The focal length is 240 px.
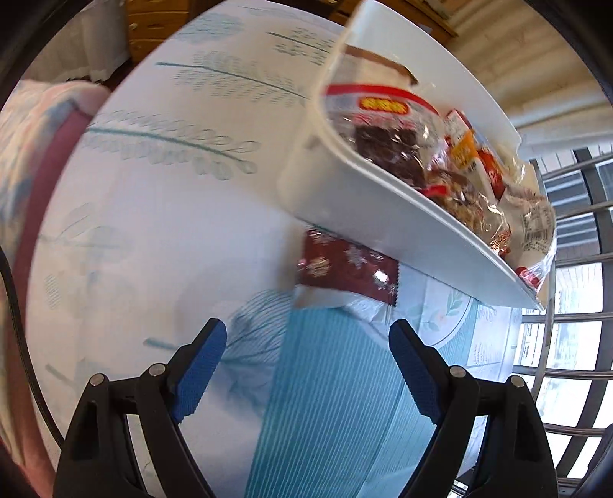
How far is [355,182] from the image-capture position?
0.08 meters

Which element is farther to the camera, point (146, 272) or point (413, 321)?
point (413, 321)

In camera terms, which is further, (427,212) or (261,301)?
(261,301)

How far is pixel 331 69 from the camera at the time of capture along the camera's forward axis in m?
0.07

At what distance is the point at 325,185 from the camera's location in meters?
0.10

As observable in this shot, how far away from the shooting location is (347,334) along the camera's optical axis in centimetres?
15.8

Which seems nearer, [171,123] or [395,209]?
[395,209]

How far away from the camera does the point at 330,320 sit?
0.15 meters

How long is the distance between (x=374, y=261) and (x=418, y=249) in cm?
3.6

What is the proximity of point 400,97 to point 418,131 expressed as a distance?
27 millimetres

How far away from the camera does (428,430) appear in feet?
0.60

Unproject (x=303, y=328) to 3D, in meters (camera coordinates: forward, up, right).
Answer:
(0.148, -0.044, -0.001)

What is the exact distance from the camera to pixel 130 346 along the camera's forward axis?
0.11 metres

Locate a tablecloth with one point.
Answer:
(172, 215)

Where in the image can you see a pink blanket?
(27, 161)

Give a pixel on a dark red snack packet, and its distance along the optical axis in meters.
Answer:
[345, 268], 0.149 meters

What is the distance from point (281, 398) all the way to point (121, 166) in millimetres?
191

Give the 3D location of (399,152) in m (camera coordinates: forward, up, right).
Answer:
(0.112, 0.059, 0.052)

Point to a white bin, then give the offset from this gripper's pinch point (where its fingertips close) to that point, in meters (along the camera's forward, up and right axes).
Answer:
(368, 215), offset (-0.020, 0.056, 0.031)

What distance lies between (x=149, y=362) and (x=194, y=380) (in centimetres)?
6.9

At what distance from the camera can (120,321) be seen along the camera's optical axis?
107mm
